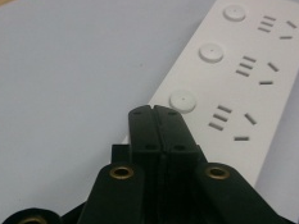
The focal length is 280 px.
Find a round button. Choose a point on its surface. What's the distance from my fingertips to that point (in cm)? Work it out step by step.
Where the fingertips would meet: pixel (144, 130), depth ≈ 10.8 cm
Round button: pixel (184, 101), depth ≈ 15.5 cm
Ahead = object depth - fingertip depth = 15.5 - 10.8 = 4.7 cm
Right of the fingertips ≈ 2.4 cm
Down from the fingertips ≈ -1.8 cm
Straight-line distance = √(ahead² + right² + down²) = √(4.7² + 2.4² + (-1.8)²) = 5.6 cm
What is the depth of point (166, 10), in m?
0.241
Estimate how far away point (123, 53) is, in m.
0.219
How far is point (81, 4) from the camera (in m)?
0.251
